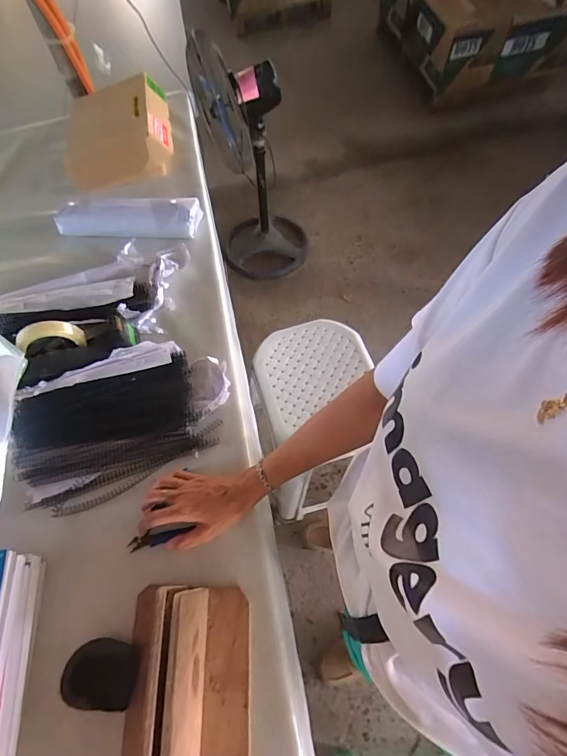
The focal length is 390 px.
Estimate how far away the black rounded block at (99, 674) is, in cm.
45.5
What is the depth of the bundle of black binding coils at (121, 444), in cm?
60.8
